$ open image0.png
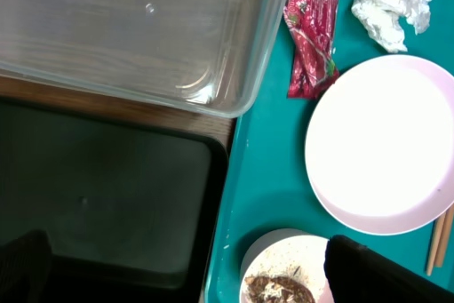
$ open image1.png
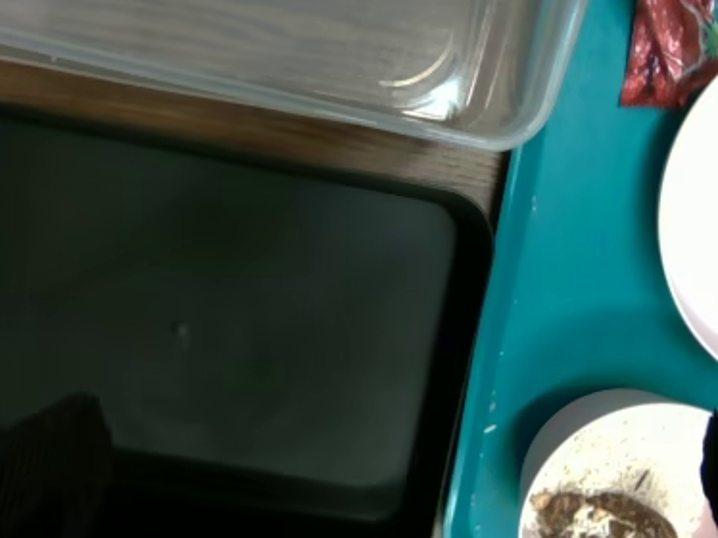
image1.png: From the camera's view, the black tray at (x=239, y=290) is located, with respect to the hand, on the left.
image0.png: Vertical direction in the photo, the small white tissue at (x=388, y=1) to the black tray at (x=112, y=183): down.
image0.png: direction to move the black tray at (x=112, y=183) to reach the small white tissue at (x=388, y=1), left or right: right
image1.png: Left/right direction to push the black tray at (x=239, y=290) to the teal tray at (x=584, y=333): right.
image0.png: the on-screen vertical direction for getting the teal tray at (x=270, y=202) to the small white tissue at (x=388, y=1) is up
